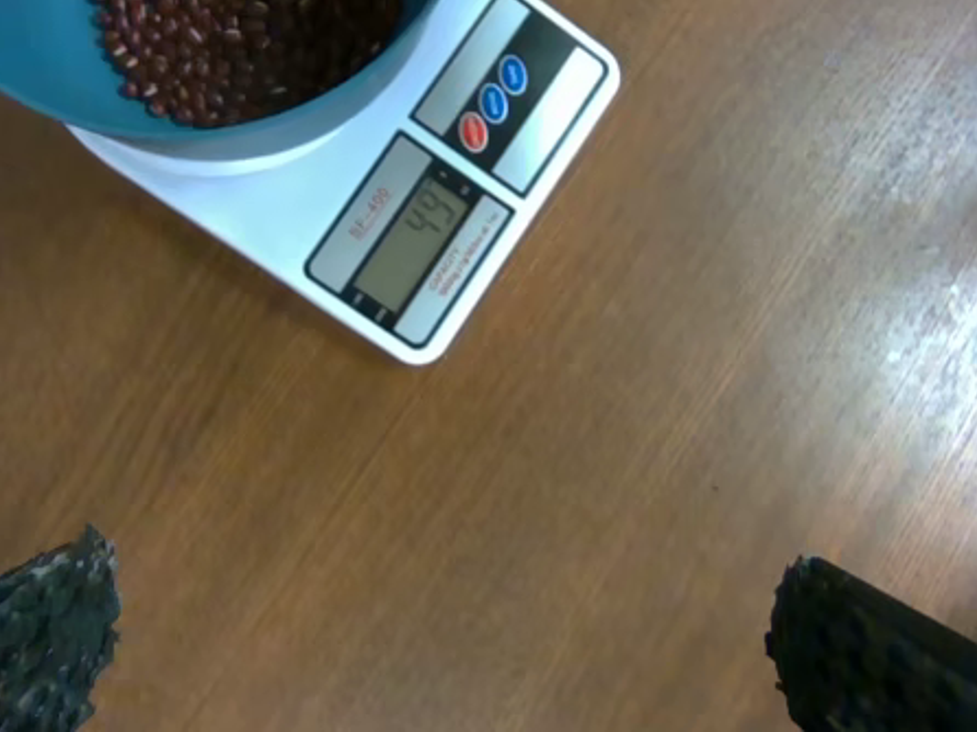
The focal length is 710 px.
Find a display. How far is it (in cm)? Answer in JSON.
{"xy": [428, 220], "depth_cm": 27.9}
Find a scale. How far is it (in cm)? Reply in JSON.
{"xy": [384, 218], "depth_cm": 27.6}
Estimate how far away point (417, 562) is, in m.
0.283
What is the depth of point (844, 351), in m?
0.301
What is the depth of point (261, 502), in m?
0.282
